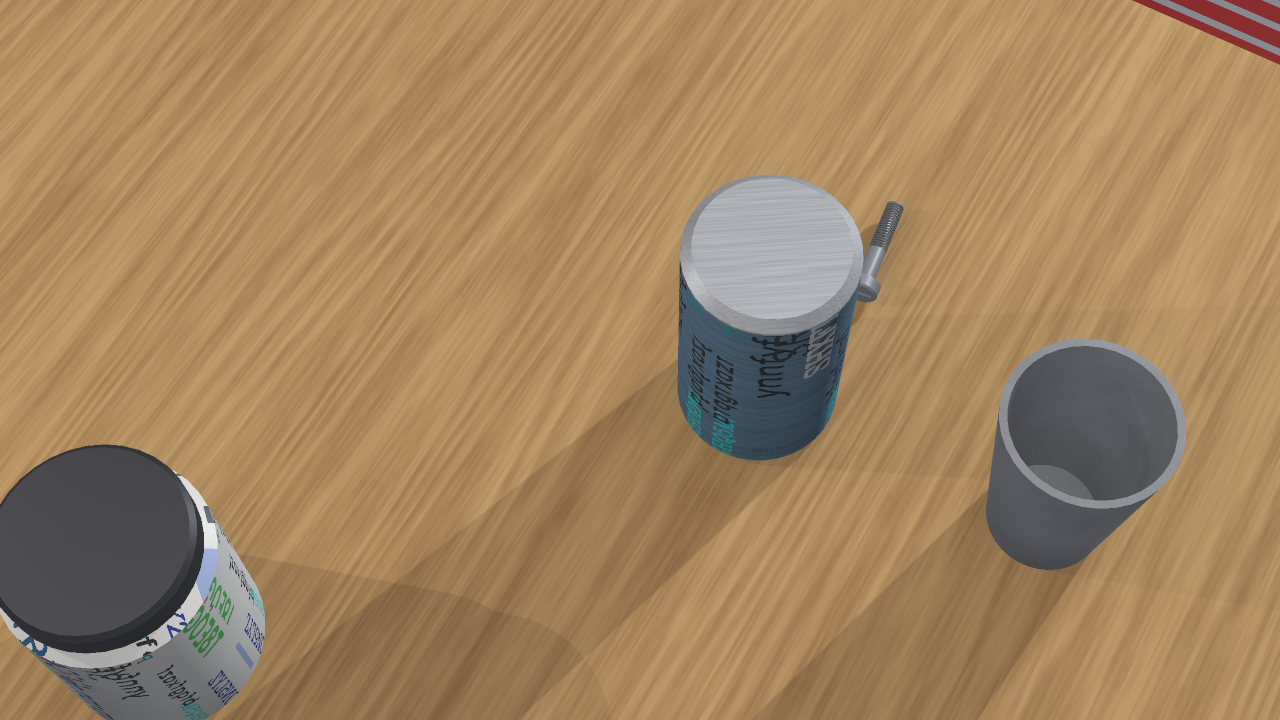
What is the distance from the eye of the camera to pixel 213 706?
69.3 centimetres

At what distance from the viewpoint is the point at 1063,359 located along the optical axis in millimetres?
674

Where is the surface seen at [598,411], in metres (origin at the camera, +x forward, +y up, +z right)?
(0.760, -0.021, -0.017)

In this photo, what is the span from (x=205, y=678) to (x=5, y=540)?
0.093 m

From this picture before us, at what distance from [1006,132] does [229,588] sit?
39.6cm

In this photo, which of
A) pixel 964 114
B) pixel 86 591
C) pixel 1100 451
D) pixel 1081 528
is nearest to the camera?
pixel 86 591

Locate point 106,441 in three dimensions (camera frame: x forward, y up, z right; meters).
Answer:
(0.756, -0.034, -0.221)

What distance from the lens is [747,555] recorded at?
0.731 metres

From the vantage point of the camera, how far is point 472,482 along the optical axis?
0.746 m

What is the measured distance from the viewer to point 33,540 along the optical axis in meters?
0.619

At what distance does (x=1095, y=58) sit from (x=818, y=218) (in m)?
0.244

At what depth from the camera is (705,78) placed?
832 millimetres

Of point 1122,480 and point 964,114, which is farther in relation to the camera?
point 964,114

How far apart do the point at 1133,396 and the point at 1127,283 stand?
11.7cm

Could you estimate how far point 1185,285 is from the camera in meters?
0.783

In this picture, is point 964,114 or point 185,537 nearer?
point 185,537

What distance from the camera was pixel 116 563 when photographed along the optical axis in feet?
2.018
